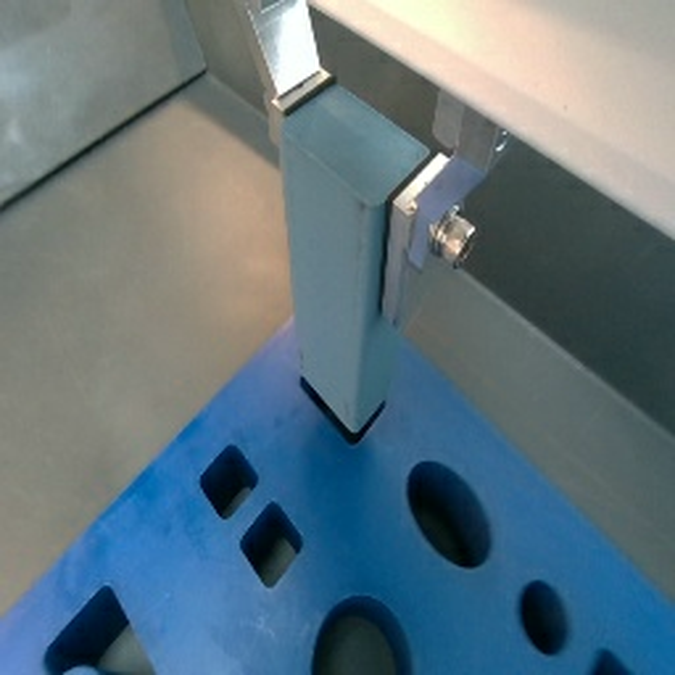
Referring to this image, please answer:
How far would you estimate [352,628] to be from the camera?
0.712ft

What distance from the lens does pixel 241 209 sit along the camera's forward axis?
0.36 meters

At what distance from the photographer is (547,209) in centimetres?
26.7

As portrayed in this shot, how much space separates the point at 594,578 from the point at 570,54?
188mm

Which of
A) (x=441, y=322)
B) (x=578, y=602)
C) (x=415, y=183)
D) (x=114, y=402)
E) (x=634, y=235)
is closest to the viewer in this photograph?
(x=415, y=183)

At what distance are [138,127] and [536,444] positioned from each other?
0.41m

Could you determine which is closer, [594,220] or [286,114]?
[286,114]

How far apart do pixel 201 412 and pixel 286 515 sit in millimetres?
63

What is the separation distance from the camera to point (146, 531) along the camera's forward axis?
0.19 metres

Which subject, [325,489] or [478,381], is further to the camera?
[478,381]

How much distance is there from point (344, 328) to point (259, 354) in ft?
0.34

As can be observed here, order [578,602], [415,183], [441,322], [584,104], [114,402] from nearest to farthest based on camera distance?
[584,104] < [415,183] < [578,602] < [114,402] < [441,322]

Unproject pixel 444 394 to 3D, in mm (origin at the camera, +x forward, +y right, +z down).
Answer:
(227, 63, 24)

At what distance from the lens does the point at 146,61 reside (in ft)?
1.35

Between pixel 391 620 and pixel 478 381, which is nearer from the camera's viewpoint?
pixel 391 620

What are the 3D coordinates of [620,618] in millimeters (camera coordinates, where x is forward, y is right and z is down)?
(180, 128, 93)

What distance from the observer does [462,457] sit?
0.694ft

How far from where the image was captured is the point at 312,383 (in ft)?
0.62

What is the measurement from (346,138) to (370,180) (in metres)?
0.01

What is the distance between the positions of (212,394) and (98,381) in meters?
0.08

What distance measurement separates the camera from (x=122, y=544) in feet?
0.63

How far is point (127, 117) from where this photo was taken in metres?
0.40

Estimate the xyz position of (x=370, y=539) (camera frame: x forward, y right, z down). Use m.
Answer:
(0.194, 0.019, 0.072)
